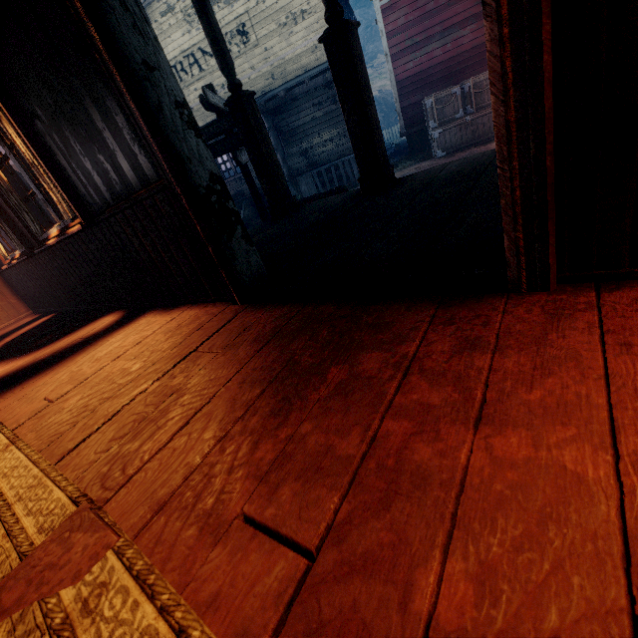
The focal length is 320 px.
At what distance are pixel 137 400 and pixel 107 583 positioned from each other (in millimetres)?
879

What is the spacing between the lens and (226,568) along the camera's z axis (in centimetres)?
69

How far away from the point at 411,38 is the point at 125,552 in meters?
15.2

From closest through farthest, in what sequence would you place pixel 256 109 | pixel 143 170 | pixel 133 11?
pixel 133 11
pixel 143 170
pixel 256 109

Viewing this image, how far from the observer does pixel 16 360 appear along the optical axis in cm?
309

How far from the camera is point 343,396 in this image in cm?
102

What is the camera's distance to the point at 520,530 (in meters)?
0.57

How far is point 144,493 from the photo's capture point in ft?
3.19

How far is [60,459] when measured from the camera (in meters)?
1.31

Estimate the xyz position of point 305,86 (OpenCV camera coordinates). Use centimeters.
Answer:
(-45, -786, 1077)

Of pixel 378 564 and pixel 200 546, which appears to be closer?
pixel 378 564

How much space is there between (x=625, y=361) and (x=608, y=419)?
0.65 feet

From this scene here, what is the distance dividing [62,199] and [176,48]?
571 inches

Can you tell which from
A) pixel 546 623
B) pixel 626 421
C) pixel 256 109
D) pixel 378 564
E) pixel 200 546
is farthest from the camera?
pixel 256 109

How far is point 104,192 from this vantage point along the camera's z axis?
2389 mm

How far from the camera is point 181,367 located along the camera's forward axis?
163 cm

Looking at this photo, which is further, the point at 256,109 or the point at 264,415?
the point at 256,109

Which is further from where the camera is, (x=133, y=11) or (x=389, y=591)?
(x=133, y=11)

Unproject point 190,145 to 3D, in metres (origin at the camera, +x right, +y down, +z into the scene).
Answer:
(-0.73, -1.00, 1.83)

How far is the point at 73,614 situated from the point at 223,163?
1670 centimetres

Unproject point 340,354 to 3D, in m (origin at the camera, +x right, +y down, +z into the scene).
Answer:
(0.08, 0.14, 1.23)

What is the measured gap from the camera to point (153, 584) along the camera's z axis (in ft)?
2.30

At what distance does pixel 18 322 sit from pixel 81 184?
4528 millimetres
